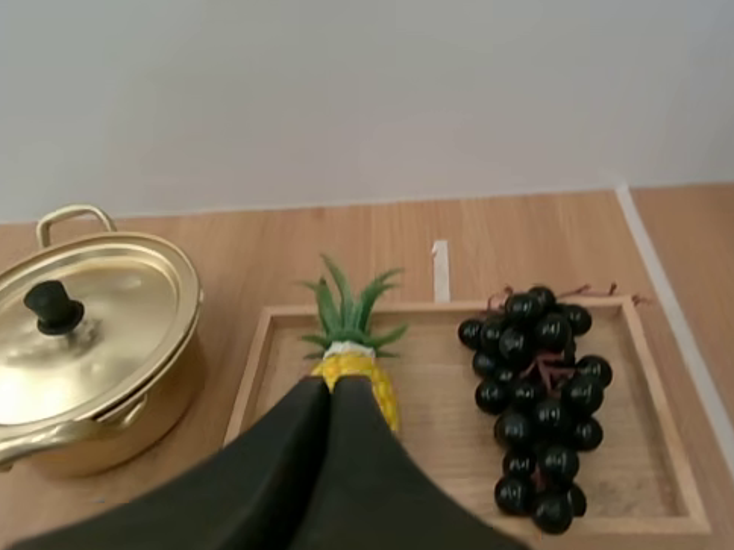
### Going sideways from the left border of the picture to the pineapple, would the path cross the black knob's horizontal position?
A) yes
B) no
A

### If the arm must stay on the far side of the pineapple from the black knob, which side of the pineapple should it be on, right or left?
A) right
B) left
A

